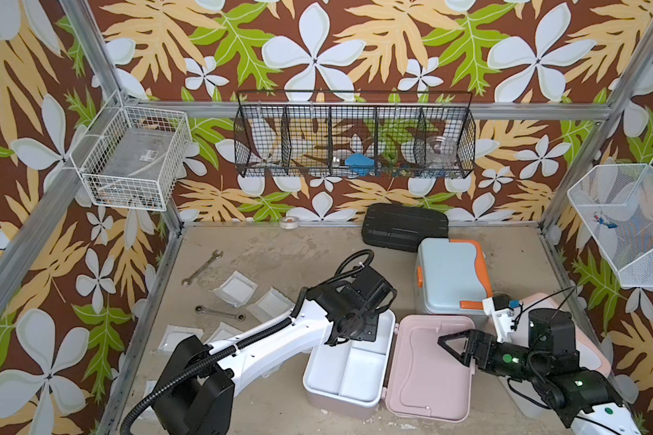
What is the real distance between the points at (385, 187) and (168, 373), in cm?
85.3
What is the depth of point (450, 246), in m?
0.980
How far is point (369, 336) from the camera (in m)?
0.764
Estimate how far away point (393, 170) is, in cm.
97.3
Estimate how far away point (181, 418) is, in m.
0.463
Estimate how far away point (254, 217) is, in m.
1.264
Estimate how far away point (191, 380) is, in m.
0.508
